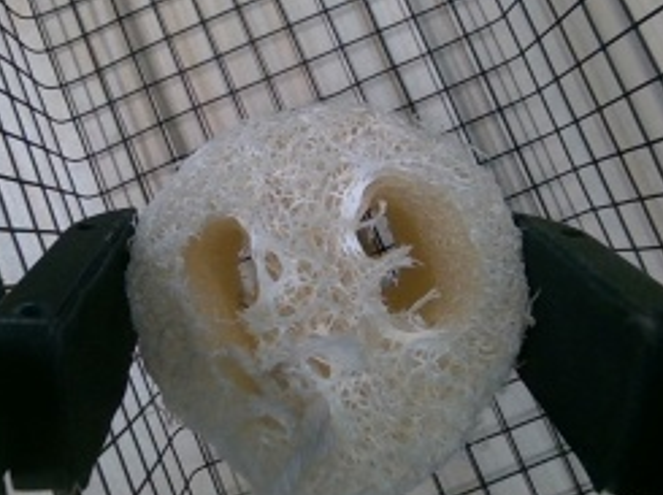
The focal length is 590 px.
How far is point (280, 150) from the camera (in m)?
0.084
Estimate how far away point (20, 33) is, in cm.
19.9
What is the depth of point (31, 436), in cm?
7.0
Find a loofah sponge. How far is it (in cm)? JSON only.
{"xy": [328, 279], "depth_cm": 7.9}
